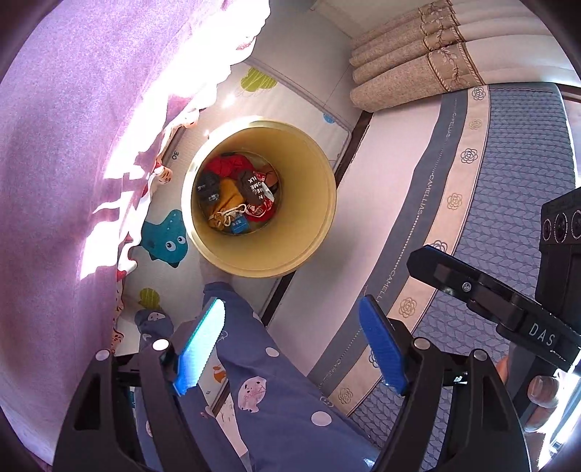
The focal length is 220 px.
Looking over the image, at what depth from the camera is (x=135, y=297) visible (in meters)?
0.549

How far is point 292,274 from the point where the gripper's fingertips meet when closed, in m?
0.591

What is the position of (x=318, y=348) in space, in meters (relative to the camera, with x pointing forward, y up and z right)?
(0.507, -0.261, 0.070)

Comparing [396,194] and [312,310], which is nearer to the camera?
[396,194]

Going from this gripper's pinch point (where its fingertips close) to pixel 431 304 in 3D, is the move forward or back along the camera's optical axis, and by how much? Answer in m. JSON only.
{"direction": "forward", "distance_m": 0.172}

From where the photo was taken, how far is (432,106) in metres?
0.403

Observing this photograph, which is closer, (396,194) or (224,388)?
(396,194)

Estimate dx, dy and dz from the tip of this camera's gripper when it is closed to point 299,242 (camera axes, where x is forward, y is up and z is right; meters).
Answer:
(0.331, 0.035, 0.020)

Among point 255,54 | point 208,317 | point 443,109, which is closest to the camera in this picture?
point 208,317

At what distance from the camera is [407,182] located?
0.434 m

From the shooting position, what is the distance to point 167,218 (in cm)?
54.7

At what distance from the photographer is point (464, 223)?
0.952 feet

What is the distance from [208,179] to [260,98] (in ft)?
0.993

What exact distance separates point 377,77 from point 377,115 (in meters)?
0.147

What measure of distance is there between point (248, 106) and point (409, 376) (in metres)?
0.680

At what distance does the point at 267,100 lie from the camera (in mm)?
565

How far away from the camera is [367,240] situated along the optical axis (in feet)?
1.636

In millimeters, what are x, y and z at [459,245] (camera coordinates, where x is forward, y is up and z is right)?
(289, -5, 278)

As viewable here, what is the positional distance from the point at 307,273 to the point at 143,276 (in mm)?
498

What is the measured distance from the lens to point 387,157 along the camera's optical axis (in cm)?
51.4

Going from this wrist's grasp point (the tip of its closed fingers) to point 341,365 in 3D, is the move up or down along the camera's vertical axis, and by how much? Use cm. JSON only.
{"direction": "down", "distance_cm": 23.0}

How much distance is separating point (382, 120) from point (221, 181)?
20.20 inches

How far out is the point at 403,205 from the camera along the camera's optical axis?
1.375 ft

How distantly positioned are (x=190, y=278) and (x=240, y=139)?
41.6 centimetres

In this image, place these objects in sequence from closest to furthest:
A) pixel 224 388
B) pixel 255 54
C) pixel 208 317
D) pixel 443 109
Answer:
1. pixel 208 317
2. pixel 443 109
3. pixel 255 54
4. pixel 224 388

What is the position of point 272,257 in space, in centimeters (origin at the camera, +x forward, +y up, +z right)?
(46.2, -3.0, -3.7)

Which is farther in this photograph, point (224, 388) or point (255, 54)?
point (224, 388)
